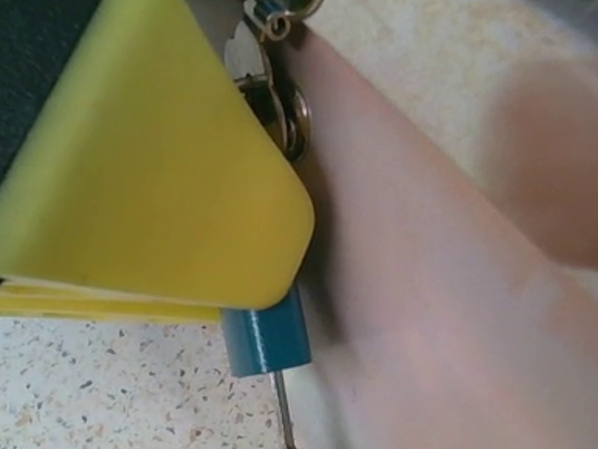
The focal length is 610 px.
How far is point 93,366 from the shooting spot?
214 millimetres

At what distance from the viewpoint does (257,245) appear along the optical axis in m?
0.08

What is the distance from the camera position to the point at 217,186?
72mm

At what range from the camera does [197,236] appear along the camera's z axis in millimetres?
71

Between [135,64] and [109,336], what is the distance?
178mm

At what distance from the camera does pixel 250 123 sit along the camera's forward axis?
75mm

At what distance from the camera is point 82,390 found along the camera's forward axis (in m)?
0.21

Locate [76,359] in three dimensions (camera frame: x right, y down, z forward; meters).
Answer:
(-0.081, 0.049, 0.217)

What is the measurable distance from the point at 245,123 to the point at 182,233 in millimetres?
16

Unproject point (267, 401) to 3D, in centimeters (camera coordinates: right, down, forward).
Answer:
(-1.0, 5.8, 19.3)

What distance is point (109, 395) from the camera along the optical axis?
0.20 meters

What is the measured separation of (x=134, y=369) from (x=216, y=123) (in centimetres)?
16.1

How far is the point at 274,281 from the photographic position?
8.3cm

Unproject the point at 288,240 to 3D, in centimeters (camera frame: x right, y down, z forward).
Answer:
(-0.1, 0.2, 8.4)

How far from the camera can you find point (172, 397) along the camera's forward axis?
20.0 centimetres
